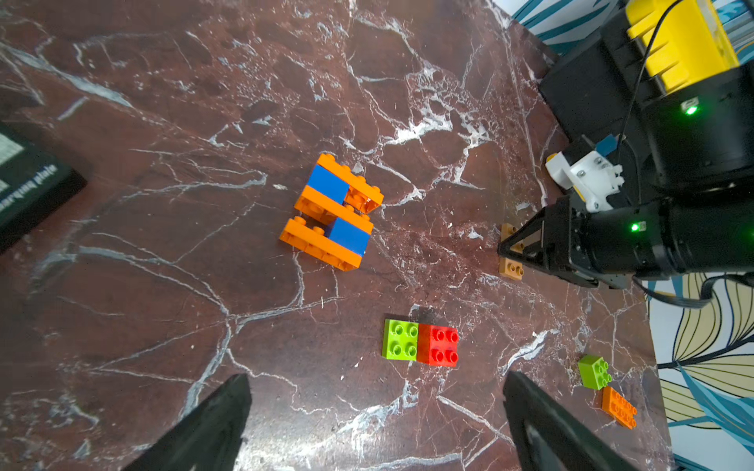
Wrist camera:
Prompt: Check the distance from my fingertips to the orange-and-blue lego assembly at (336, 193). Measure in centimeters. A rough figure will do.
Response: approx. 15 cm

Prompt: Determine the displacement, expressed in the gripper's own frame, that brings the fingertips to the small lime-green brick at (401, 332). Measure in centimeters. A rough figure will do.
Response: right 2 cm, then down 9 cm, then forward 11 cm

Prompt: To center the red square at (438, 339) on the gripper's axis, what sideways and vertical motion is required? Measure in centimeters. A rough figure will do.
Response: right 6 cm, then down 9 cm

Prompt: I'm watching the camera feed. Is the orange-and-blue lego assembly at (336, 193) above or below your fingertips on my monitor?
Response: above

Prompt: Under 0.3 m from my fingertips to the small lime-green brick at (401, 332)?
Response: yes

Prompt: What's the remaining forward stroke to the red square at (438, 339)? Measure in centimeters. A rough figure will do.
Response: approx. 11 cm

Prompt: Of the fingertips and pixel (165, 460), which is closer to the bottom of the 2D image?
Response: pixel (165, 460)

